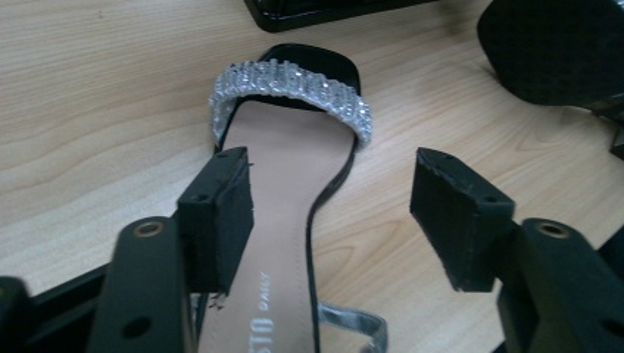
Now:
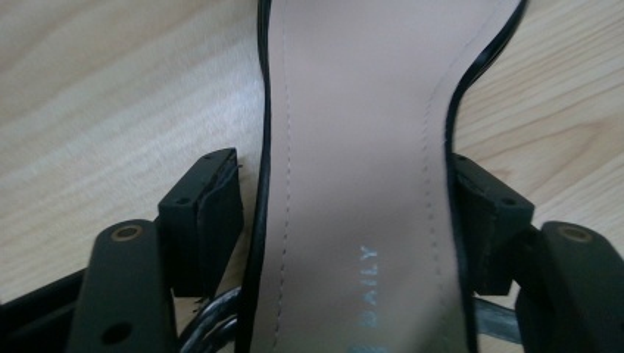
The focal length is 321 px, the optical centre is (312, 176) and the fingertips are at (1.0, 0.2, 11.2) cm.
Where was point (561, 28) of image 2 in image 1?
[375, 171]
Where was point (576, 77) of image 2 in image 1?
[385, 196]
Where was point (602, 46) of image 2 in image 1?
[396, 181]
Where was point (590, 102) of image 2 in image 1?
[394, 209]
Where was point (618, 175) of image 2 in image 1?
[413, 249]
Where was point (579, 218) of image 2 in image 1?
[394, 275]
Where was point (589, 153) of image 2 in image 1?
[396, 237]
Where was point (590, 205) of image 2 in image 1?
[400, 266]
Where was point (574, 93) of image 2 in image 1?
[385, 204]
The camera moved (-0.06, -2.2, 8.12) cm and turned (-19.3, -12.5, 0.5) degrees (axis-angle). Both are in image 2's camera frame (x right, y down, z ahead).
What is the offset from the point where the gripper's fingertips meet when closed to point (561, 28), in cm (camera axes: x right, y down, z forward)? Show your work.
In image 1: (375, 171)
Lens distortion: small
Without the rotation = (375, 171) rotated by (19.3, 12.5, -0.5) degrees = (460, 52)
Parallax in x = 460 - 561 = -101 px
Pixels from centre = 460 - 312 = 148 px
Depth = (focal length × move right - pixels from centre × move ahead) / parallax = (321 × (-0.06) - 148 × 8.12) / (-101) = (-19.26 - 1201.76) / (-101) = -1221.02 / (-101) = 12.1 cm
Right of the camera ≈ 9.5 cm
Down from the camera ≈ -5.7 cm
From the fingertips = (right, down, depth) - fingertips = (9.5, -5.7, 12.1) - (1.0, 0.2, 11.2) = (8.5, -5.9, 0.9) cm
If I closed now, would that point be between the fingertips? no
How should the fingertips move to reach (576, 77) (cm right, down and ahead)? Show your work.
In image 1: (385, 196)
Lens distortion: small
Without the rotation = (385, 196) rotated by (19.3, 12.5, -0.5) degrees = (469, 81)
Parallax in x = 469 - 576 = -107 px
Pixels from centre = 469 - 312 = 157 px
Depth = (focal length × move right - pixels from centre × move ahead) / parallax = (321 × (-0.06) - 157 × 8.12) / (-107) = (-19.26 - 1274.84) / (-107) = -1294.1 / (-107) = 12.1 cm
Right of the camera ≈ 10.1 cm
Down from the camera ≈ -3.8 cm
From the fingertips = (right, down, depth) - fingertips = (10.1, -3.8, 12.1) - (1.0, 0.2, 11.2) = (9.1, -4.0, 0.9) cm
If I closed now, would that point be between the fingertips? no
